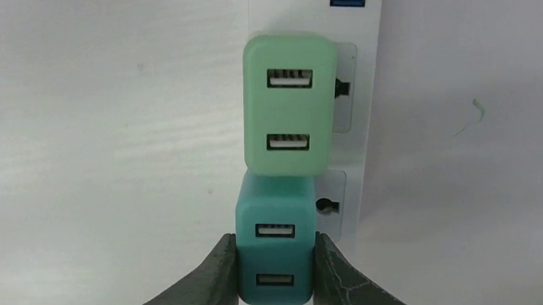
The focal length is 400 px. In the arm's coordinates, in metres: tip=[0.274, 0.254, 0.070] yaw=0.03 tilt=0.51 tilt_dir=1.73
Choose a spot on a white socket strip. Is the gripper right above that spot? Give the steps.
White socket strip: pixel (291, 6)
Going straight down, the gripper lands at: (275, 240)
Gap right in the picture ≈ 0.004 m
Gap up in the picture ≈ 0.081 m
Picture right, in the arm's axes = (cos(yaw), sin(yaw)) = (cos(0.03), sin(0.03)) = (1.000, 0.030)
Picture up, in the arm's axes = (-sin(yaw), cos(yaw)) = (-0.030, 1.000)
Move = gap right * picture right + gap up * picture up = 0.004 * (1.000, 0.030) + 0.081 * (-0.030, 1.000) = (0.002, 0.081) m
Goal = tip + move = (0.274, 0.254) + (0.002, 0.081) = (0.276, 0.335) m
Distance to move = sqrt(0.002^2 + 0.081^2) = 0.081 m
Lined up (within 0.02 m)? 0.081 >= 0.02, so no
